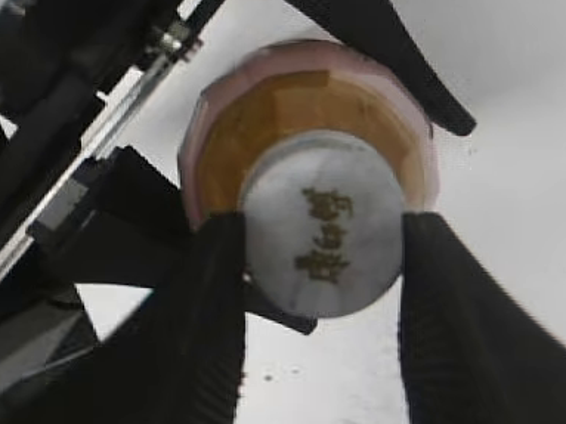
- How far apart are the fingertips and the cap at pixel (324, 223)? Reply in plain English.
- The Euclidean distance from the gripper fingertips to the cap at pixel (324, 223) is 0.9 centimeters.
